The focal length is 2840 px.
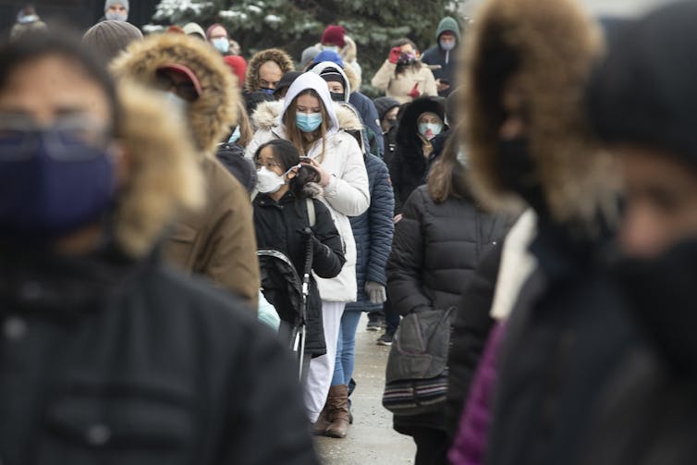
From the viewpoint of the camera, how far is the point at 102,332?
4375mm

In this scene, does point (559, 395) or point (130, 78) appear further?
point (130, 78)

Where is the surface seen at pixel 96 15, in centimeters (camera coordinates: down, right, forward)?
(-322, -374, 4211)

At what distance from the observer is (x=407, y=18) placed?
42866mm

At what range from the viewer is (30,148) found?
4.39 metres

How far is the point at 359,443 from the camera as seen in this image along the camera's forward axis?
15830 millimetres

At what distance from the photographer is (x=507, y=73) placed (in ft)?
18.3

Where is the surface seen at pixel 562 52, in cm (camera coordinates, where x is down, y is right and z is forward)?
(-34, 41, 539)

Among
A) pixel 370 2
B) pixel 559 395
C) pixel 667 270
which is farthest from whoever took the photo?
pixel 370 2

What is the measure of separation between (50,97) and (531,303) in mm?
871

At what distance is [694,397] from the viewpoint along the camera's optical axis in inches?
147

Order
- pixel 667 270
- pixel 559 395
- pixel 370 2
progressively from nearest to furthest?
pixel 667 270, pixel 559 395, pixel 370 2

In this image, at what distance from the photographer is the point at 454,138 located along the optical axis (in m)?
11.2

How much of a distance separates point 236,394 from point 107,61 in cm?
626

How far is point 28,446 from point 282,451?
0.43m

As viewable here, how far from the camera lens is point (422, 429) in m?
10.5

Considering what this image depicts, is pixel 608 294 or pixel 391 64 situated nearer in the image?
pixel 608 294

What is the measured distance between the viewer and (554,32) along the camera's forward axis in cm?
552

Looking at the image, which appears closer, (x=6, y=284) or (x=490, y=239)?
(x=6, y=284)

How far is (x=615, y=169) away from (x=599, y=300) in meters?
0.22

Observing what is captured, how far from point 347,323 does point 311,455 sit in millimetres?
12465

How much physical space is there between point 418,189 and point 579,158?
23.2 feet

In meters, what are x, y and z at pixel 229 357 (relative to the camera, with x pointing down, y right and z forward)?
(0.20, -0.19, 4.48)
